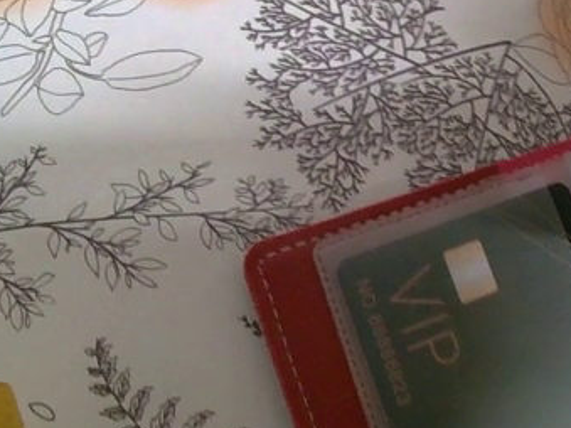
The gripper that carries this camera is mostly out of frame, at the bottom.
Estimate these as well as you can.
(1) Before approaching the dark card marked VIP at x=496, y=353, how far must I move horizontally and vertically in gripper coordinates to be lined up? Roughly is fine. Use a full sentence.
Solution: The alignment correction needed for the dark card marked VIP at x=496, y=353 in the gripper frame is 3cm right and 2cm down.
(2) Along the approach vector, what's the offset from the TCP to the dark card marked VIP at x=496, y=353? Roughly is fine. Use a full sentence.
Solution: The along-axis distance from the fingertips to the dark card marked VIP at x=496, y=353 works out to 3cm.
